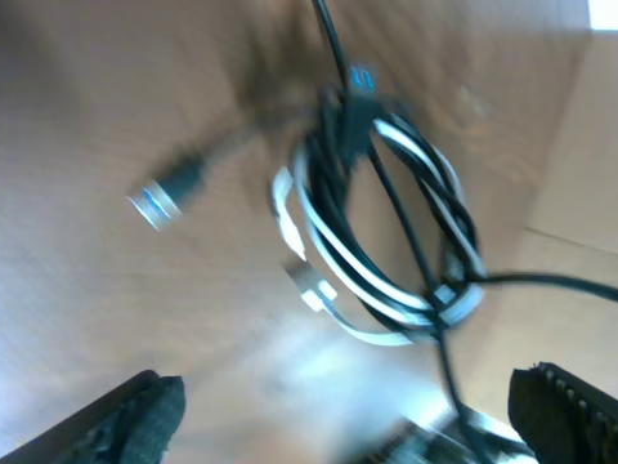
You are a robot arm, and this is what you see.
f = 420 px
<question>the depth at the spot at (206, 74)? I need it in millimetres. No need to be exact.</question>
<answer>191mm</answer>
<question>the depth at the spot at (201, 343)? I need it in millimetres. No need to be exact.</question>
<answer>243mm</answer>
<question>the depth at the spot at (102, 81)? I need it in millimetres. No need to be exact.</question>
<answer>160mm</answer>
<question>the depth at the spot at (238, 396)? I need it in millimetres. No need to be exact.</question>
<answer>285mm</answer>
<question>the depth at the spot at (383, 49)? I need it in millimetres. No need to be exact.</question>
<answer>284mm</answer>
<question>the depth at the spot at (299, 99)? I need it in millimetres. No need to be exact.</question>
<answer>240mm</answer>
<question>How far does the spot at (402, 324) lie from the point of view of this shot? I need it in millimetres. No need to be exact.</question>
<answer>200mm</answer>
